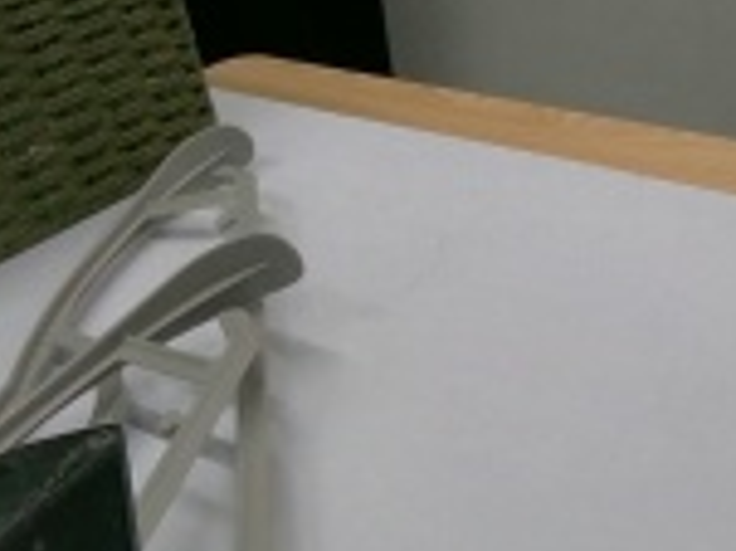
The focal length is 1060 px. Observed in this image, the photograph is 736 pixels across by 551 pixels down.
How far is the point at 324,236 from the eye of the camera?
51.0 centimetres

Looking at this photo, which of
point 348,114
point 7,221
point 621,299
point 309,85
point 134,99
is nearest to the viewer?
point 621,299

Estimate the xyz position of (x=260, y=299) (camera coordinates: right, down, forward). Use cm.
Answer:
(-4.0, 1.1, 42.9)

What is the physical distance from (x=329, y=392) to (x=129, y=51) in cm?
25.3

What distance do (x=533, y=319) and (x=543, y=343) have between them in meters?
0.019

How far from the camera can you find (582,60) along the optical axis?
1.693m

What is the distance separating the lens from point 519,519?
0.323 m

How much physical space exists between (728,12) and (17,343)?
50.77 inches

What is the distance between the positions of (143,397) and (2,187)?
16.8 centimetres

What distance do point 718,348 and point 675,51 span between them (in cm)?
130.2

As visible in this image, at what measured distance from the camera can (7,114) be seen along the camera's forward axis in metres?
0.535

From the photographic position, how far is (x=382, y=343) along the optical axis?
1.386 feet

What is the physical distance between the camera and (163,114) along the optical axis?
1.941 ft

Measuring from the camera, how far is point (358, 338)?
430mm

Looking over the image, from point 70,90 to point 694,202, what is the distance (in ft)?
1.001

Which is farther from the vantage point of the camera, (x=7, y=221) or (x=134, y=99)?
(x=134, y=99)

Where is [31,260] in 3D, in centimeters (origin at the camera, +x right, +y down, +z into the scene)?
(-15.6, -0.5, 54.0)

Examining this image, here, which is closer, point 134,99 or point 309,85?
point 134,99

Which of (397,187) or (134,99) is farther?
(134,99)

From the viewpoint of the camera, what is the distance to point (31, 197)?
54.9 cm

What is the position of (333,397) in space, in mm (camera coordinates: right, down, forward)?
(-11, 46, 398)

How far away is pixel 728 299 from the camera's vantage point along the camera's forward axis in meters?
0.405

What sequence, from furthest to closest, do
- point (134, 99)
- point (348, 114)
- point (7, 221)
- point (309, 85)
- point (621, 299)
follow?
point (309, 85)
point (348, 114)
point (134, 99)
point (7, 221)
point (621, 299)
